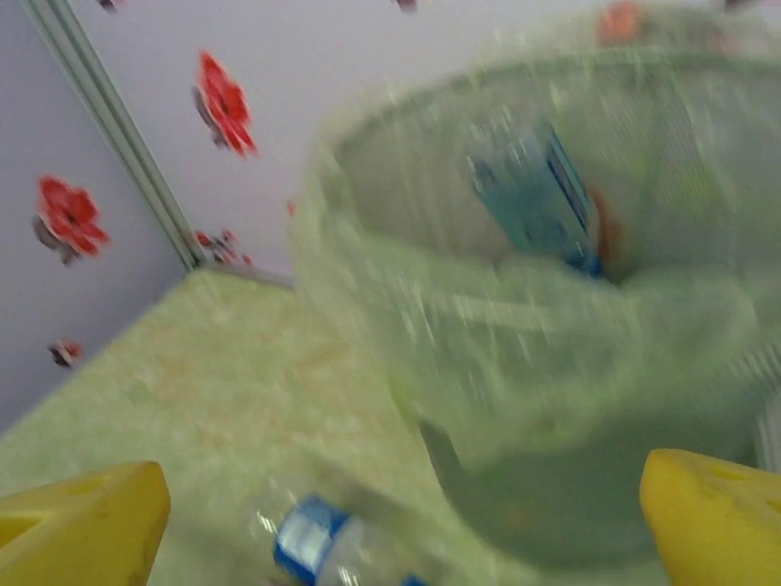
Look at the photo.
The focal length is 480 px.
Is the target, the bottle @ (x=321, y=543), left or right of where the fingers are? Left, I think.
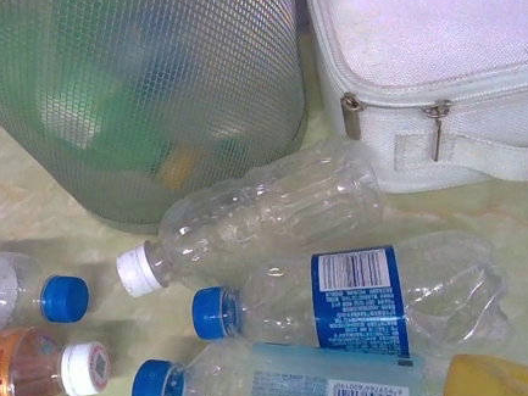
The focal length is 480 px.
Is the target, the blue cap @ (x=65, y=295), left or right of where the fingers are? Left, I think.
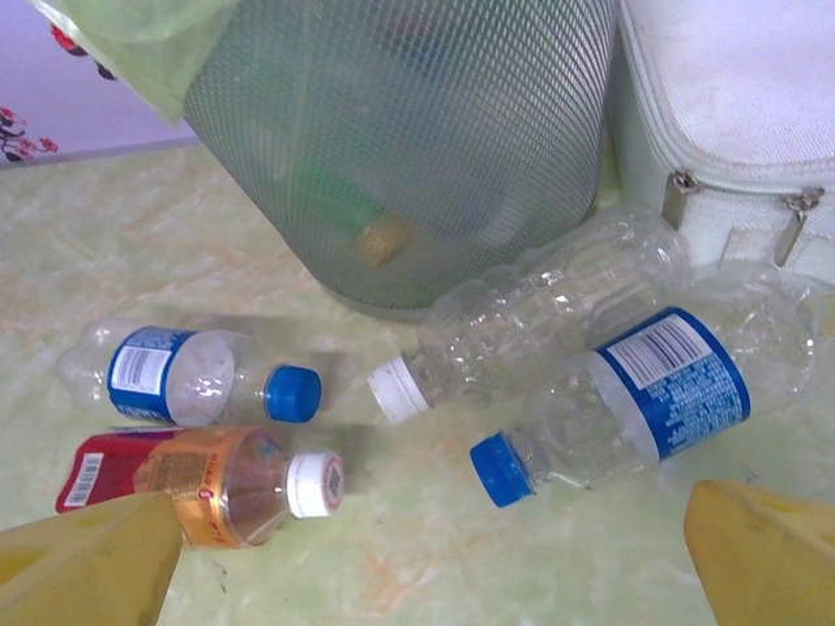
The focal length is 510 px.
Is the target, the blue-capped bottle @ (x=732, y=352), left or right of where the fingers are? Right, I think.
